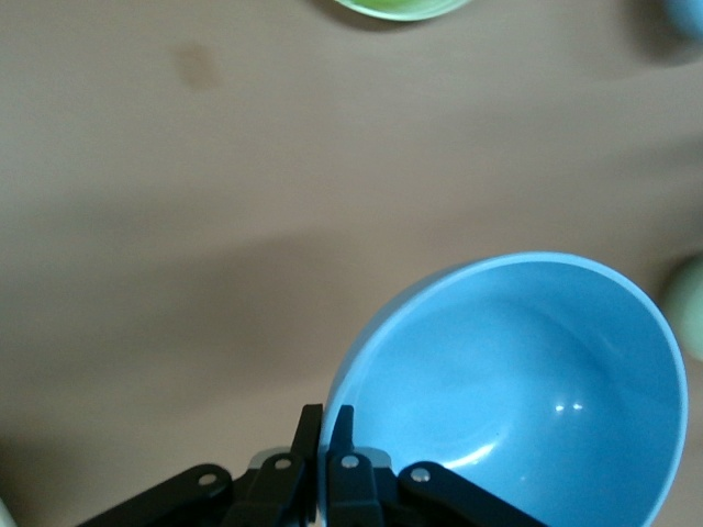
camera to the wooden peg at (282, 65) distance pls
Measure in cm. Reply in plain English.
I can't find the wooden peg in this picture.
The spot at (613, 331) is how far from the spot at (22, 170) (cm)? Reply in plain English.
39.5 cm
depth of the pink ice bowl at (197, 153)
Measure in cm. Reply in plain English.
I can't tell, because I don't see any pink ice bowl.
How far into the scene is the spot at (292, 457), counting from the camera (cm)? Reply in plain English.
12.0 cm.
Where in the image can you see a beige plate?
No beige plate in view, so I can't say.
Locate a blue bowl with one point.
(516, 383)
